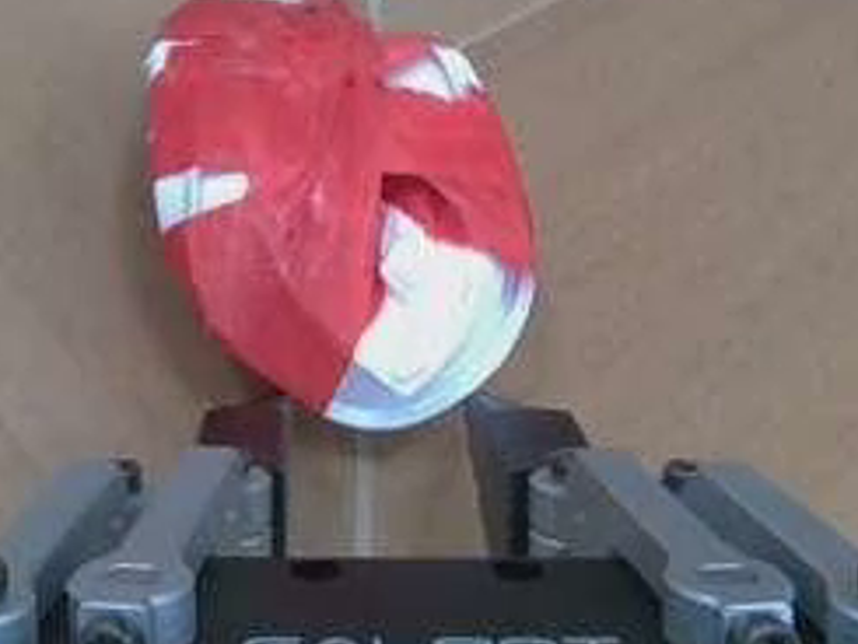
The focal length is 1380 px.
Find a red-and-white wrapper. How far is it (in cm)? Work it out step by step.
Pixel: (327, 152)
Edge pixels: (155, 211), (527, 211)
Size in pixels = 527 - 155 = 372 px
Actual size ≈ 6.0 cm
Distance from the camera = focal length × actual size / size in pixels = 1380 × 6.0 / 372 = 22.3 cm
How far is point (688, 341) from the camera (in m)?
0.253
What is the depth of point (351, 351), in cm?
20.5
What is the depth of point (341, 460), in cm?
21.9
